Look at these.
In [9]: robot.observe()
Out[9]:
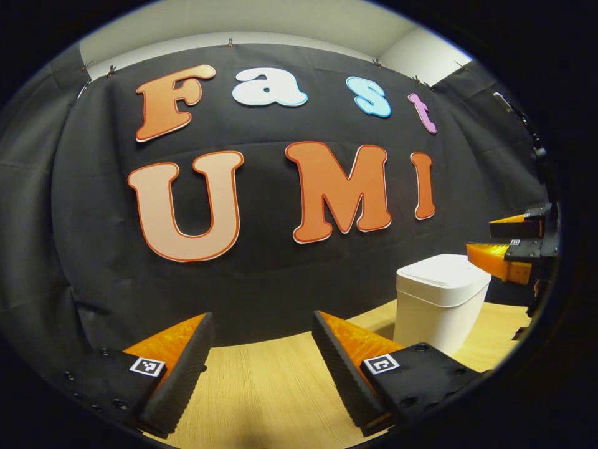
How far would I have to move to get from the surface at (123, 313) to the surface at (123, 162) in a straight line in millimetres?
418mm
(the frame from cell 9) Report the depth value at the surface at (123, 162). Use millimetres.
279mm
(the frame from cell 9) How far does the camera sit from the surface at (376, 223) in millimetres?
498mm
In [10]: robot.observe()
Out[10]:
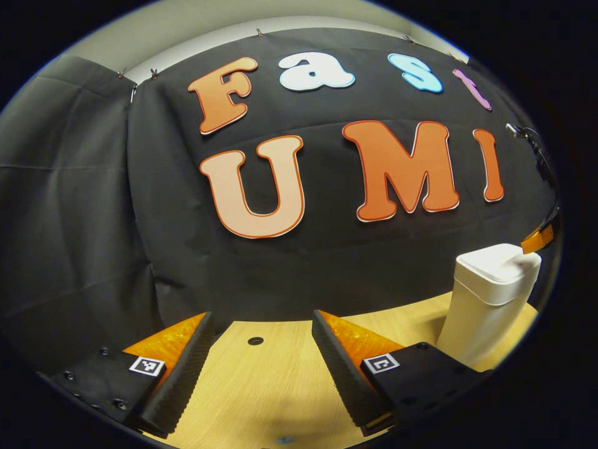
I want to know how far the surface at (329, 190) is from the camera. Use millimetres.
450mm
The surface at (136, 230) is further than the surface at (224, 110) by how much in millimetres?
94mm
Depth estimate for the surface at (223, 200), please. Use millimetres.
447mm
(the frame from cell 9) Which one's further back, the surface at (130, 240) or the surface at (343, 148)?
the surface at (343, 148)
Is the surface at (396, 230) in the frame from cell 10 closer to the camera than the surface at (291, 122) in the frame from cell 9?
nope
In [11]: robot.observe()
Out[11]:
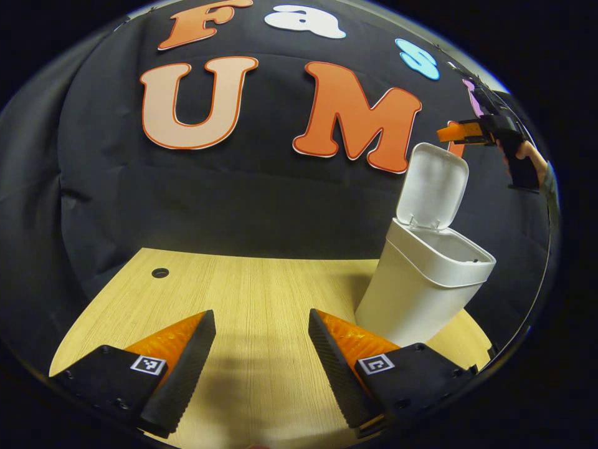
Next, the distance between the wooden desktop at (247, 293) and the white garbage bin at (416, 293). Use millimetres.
393mm
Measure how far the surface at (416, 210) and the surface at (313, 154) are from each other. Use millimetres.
294mm
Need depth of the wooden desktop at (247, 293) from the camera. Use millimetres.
473mm
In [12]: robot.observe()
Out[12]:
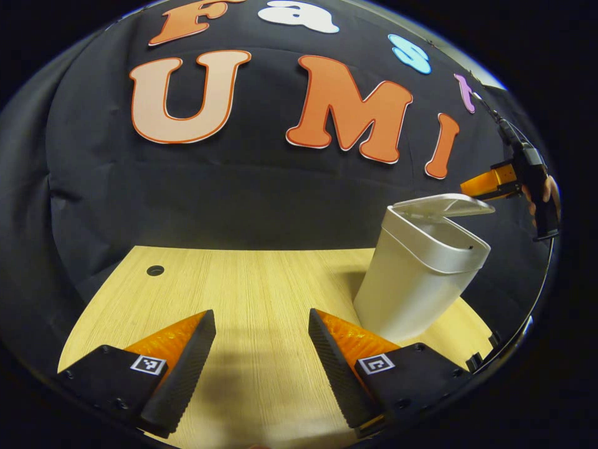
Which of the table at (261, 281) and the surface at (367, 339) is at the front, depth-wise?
the surface at (367, 339)
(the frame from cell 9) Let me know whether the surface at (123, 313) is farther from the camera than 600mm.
nope
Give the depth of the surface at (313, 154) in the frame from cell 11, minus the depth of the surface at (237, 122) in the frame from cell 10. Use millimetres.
112mm
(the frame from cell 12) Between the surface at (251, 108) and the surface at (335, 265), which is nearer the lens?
the surface at (251, 108)
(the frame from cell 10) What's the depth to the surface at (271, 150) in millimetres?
395mm
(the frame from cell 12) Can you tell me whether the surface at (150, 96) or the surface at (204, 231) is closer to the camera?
the surface at (150, 96)
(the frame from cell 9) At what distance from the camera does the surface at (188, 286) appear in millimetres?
393mm
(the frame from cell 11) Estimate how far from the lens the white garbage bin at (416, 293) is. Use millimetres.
274mm
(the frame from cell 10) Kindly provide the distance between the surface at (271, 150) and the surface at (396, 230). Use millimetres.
378mm
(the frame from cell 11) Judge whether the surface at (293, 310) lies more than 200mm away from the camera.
yep
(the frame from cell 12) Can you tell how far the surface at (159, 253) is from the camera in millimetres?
512mm
